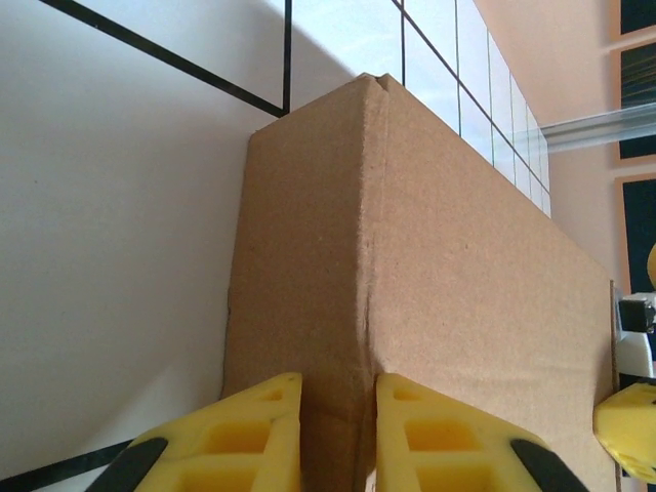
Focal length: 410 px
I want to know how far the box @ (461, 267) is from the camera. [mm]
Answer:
127 millimetres
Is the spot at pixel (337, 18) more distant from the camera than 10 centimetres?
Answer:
Yes
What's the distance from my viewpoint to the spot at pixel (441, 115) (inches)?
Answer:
11.1 inches
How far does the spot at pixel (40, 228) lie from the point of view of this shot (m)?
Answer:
0.083 metres
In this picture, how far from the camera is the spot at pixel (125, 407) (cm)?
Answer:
9.5 centimetres
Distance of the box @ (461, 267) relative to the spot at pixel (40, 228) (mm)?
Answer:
111 millimetres
